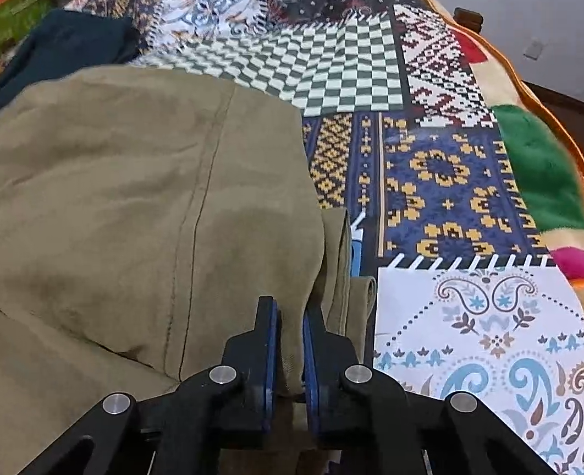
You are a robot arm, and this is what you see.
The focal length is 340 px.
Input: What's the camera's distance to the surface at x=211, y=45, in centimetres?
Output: About 37.8 centimetres.
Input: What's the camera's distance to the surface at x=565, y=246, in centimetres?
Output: About 15.8 centimetres.
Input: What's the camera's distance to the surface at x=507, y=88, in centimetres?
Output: About 25.3 centimetres.
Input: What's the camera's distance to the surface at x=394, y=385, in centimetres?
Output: About 7.2 centimetres.
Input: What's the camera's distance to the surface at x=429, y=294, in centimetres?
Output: About 14.5 centimetres.
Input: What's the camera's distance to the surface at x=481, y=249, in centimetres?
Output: About 15.8 centimetres.
